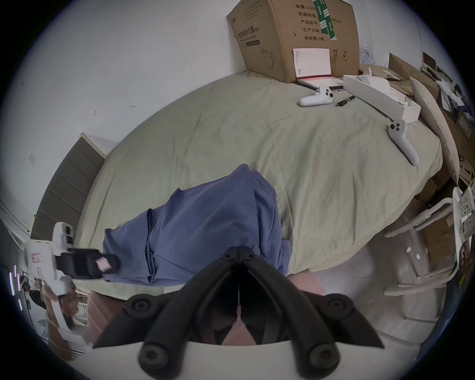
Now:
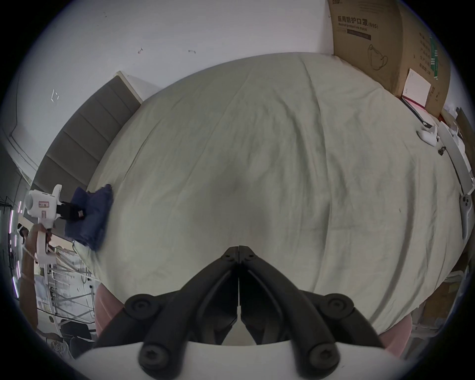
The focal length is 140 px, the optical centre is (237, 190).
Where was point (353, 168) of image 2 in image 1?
[199, 167]
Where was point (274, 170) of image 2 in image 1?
[158, 186]
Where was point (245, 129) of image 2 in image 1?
[152, 167]
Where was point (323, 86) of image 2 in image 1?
[209, 112]
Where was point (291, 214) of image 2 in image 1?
[161, 205]
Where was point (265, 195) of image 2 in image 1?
[153, 200]
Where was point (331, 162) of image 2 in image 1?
[186, 169]
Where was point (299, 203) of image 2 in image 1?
[165, 198]
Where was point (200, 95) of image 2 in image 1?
[138, 148]
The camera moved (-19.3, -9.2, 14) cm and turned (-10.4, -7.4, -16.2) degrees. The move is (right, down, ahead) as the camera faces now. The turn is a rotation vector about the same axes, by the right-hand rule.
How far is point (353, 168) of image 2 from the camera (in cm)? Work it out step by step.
Match in image 1: (199, 167)
Lens distortion: too large to triangulate
Depth ≈ 16.0 cm
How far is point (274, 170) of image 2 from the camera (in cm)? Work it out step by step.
Match in image 1: (158, 186)
Lens distortion: too large to triangulate
Depth ≈ 19.6 cm
